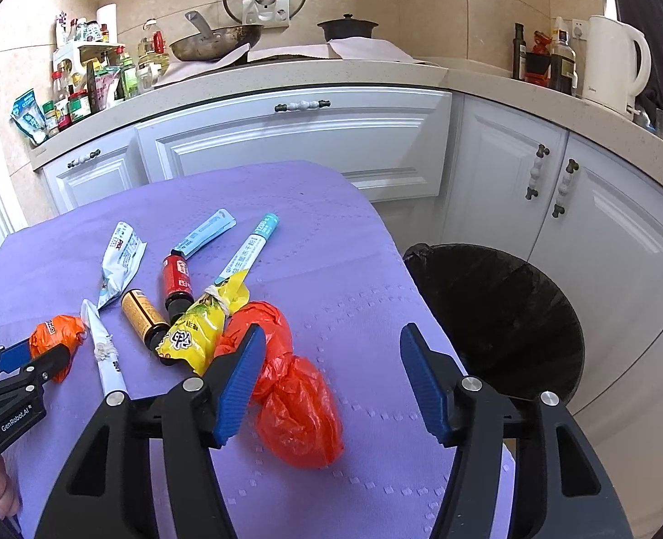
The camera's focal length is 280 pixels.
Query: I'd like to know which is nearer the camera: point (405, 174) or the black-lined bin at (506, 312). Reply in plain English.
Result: Point (405, 174) and the black-lined bin at (506, 312) differ in depth, and the closer of them is the black-lined bin at (506, 312).
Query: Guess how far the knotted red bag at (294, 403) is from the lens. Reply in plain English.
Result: Measured from the camera, the knotted red bag at (294, 403) is 0.111 m away.
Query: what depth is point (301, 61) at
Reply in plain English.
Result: The camera sees point (301, 61) at a depth of 0.498 m.
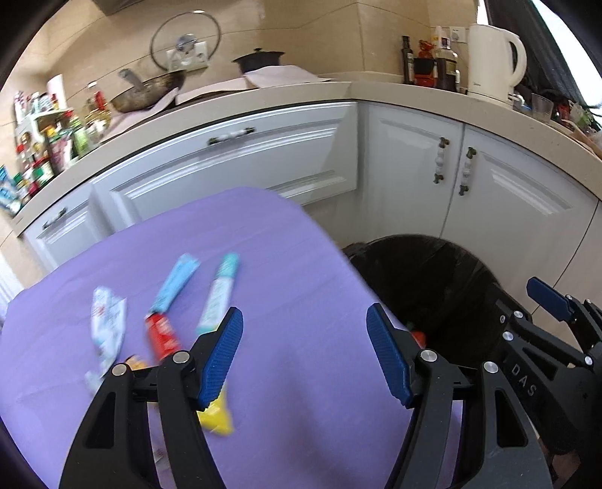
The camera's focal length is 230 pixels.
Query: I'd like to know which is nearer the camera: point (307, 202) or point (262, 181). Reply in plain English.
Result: Point (307, 202) and point (262, 181) differ in depth, and the closer of them is point (262, 181).
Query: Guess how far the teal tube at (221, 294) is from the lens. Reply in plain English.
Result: Measured from the camera, the teal tube at (221, 294) is 0.204 m away.
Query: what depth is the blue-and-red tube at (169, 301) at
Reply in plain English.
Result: The camera sees the blue-and-red tube at (169, 301) at a depth of 0.193 m.
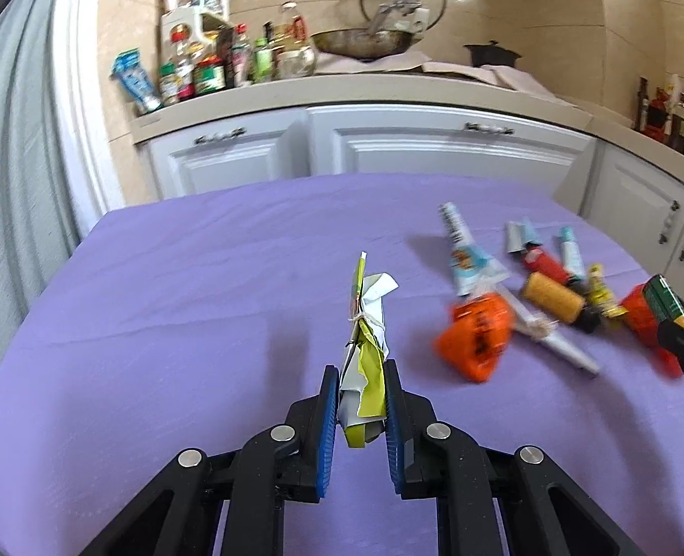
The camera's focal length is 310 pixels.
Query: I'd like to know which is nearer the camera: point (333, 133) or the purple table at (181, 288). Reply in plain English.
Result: Point (333, 133) and the purple table at (181, 288) differ in depth, and the closer of them is the purple table at (181, 288).
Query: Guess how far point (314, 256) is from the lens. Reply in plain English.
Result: Measured from the camera, point (314, 256) is 0.282 m away.
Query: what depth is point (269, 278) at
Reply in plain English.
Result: The camera sees point (269, 278) at a depth of 0.258 m.
